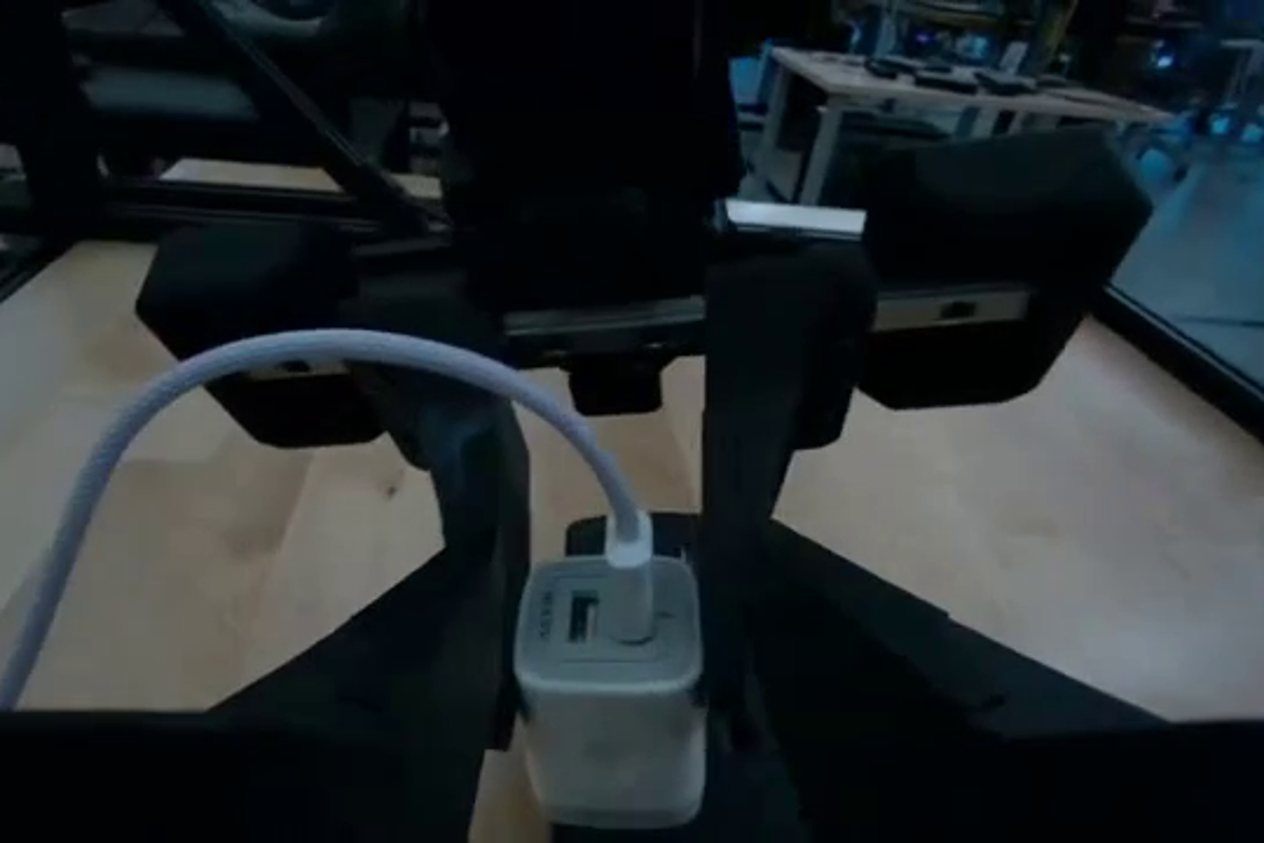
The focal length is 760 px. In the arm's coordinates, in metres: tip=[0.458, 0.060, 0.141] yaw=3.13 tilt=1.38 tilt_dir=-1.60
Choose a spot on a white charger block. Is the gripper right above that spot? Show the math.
White charger block: at (616, 717)
Going straight down, the gripper lands: below the picture
Error right in the picture ≈ 0.003 m
Error up in the picture ≈ -0.007 m (measured parallel to the ground, though from here the point appears above the landing spot)
Picture right, in the arm's axes = (cos(yaw), sin(yaw)) = (cos(3.13), sin(3.13)) = (-1.000, 0.012)
Picture up, in the arm's axes = (-sin(yaw), cos(yaw)) = (-0.012, -1.000)
Move = error right × picture right + error up × picture up = 0.003 × (-1.000, 0.012) + (-0.007) × (-0.012, -1.000) = (-0.003, 0.007) m
Target = tip + move = (0.458, 0.060) + (-0.003, 0.007) = (0.455, 0.067) m
Length of the move = √((-0.003)² + 0.007²) = 0.008 m
Lined up (within 0.02 m)? 0.008 < 0.02, so yes
